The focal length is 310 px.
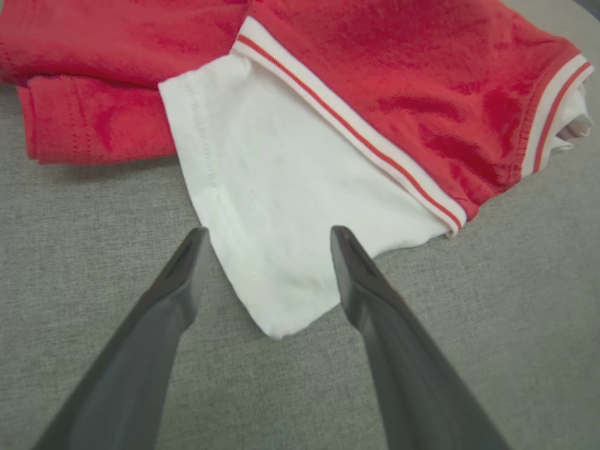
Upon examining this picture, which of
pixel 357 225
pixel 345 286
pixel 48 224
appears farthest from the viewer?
pixel 357 225

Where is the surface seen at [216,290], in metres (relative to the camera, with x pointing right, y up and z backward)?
(-0.038, -0.030, -0.137)

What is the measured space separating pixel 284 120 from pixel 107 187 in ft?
0.308

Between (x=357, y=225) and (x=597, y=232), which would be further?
(x=597, y=232)

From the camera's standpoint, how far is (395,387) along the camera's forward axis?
6.5cm

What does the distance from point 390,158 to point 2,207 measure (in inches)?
7.69

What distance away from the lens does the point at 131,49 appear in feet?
0.418

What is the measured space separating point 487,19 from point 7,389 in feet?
0.998

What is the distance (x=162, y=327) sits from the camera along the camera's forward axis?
0.067 metres

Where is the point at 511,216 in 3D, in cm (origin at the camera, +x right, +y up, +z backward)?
(13.5, 0.6, -21.1)

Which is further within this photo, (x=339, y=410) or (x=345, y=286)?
(x=339, y=410)

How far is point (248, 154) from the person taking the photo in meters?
0.151

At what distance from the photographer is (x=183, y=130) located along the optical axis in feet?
0.434

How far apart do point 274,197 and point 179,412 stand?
10.3 cm

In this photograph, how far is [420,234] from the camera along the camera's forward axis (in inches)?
7.00

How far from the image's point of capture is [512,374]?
6.95 inches

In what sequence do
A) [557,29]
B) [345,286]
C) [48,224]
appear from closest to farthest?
[345,286] → [48,224] → [557,29]

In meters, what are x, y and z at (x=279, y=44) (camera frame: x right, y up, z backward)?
(-0.010, 0.091, -0.149)

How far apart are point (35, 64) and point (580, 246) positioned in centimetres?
33.3

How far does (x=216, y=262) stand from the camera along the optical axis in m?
0.140

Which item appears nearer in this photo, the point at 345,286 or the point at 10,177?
the point at 345,286

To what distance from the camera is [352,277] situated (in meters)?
0.085

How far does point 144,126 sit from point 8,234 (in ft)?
0.251
